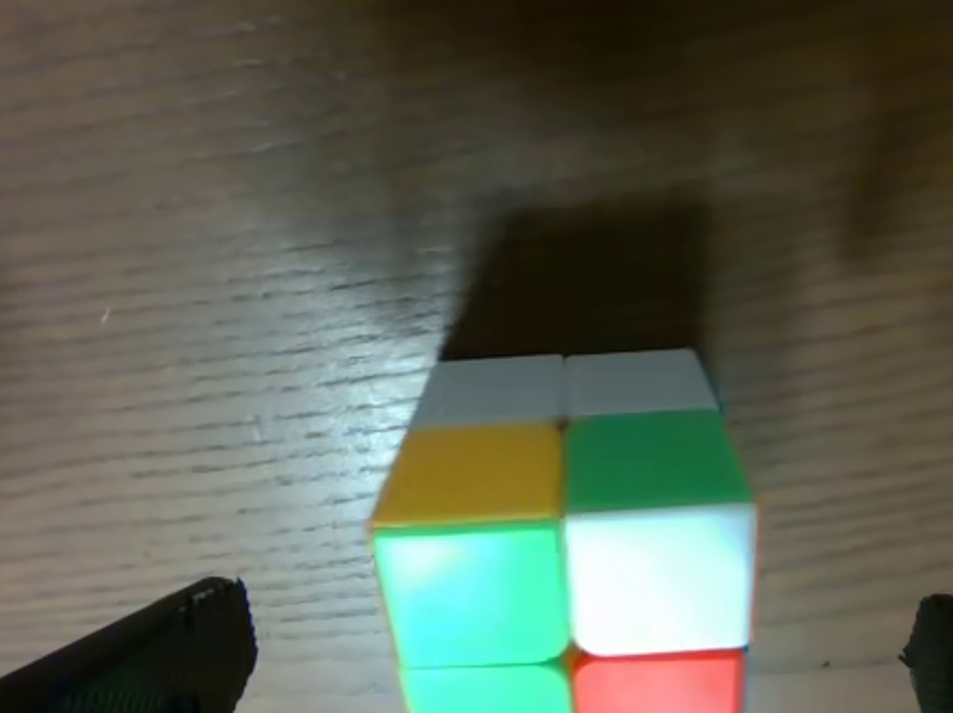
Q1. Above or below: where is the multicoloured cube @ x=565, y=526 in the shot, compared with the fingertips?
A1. above

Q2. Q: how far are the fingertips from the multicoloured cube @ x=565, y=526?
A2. approx. 1.8 centimeters

